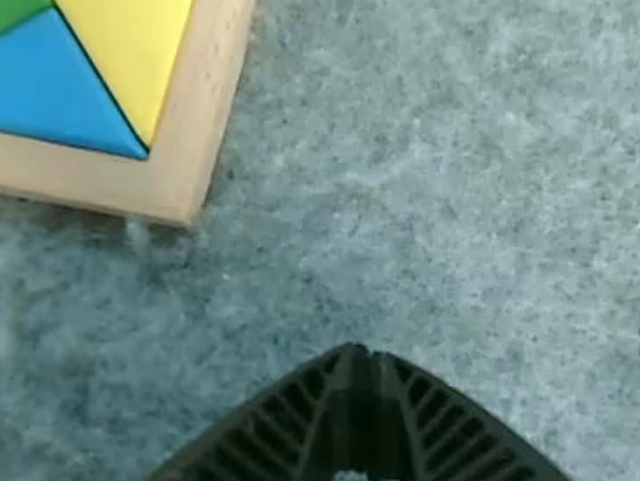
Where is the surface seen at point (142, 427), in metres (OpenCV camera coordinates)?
(-0.030, 0.032, 0.143)

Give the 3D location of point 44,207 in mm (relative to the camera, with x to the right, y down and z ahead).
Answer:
(-50, -6, 153)

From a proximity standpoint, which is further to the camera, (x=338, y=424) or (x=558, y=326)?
(x=558, y=326)

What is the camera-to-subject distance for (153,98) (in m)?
0.15

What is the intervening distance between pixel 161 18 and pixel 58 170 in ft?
0.11

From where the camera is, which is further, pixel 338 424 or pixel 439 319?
pixel 439 319

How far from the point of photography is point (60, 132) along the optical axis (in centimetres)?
14.8

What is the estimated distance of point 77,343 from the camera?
0.15 meters

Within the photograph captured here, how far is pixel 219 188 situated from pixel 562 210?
64 millimetres

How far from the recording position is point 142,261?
0.489 ft

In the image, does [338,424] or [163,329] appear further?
[163,329]

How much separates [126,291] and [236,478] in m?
0.06

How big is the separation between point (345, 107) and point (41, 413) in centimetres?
7.7

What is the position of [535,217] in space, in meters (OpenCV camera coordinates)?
(0.040, -0.004, 0.143)

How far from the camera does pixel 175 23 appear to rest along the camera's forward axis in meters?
0.15

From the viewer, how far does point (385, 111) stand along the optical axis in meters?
0.15

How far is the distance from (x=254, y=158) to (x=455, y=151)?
0.125 feet

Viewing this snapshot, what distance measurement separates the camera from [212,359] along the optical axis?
0.474ft

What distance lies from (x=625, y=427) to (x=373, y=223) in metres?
0.06

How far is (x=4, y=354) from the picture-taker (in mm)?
148

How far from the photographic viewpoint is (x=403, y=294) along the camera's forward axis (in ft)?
0.47
